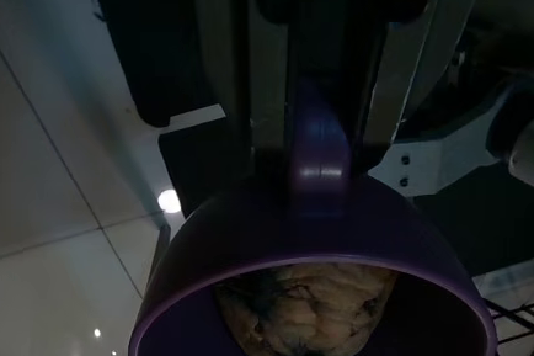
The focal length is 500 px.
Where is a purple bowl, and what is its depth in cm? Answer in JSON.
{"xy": [430, 349], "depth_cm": 13.9}
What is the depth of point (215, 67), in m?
0.070
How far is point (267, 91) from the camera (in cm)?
7.0
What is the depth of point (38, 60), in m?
0.864
